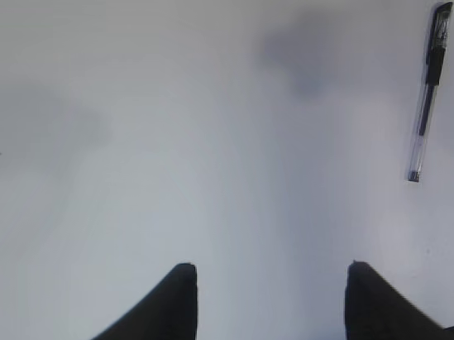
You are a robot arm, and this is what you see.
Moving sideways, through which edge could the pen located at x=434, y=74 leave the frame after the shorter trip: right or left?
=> Right.
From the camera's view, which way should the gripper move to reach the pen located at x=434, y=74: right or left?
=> Right.
